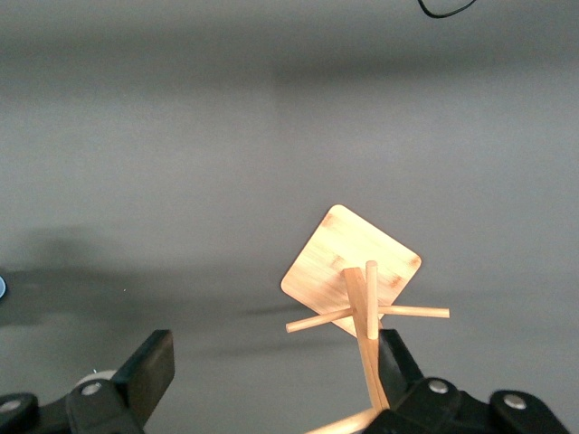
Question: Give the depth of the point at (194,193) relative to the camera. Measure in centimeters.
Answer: 54.5 centimeters.

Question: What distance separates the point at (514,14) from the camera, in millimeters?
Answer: 482 millimeters.

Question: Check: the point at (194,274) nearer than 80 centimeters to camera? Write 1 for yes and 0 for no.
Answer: 1

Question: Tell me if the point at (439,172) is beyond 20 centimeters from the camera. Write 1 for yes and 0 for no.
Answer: 1

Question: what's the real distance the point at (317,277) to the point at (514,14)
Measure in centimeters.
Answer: 46.4 centimeters.

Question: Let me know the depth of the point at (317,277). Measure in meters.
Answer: 0.539 meters.

